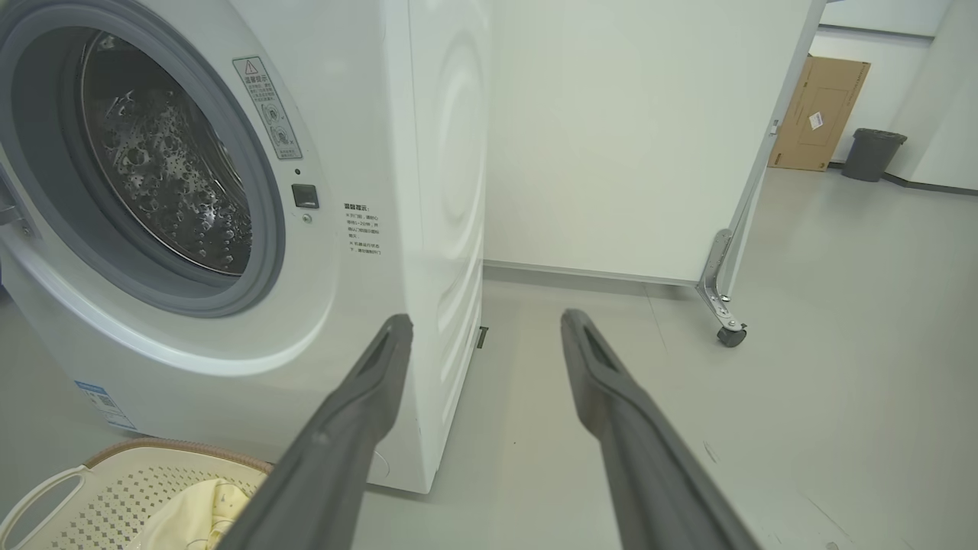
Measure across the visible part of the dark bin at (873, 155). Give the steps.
Physical size ≈ 24.3 cm
Edges: (851, 148), (890, 161)
Size in pixels = √((890 − 851)² + (161 − 148)²) = 41 px
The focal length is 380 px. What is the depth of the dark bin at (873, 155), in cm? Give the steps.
Distance from the camera = focal length × physical size / size in pixels = 380 × 24.3 / 41 = 225.2 cm
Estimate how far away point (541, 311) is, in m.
0.960
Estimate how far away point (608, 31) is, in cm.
73.8
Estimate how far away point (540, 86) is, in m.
0.799
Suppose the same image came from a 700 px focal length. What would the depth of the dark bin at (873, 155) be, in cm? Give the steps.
Distance from the camera = focal length × physical size / size in pixels = 700 × 24.3 / 41 = 414.9 cm
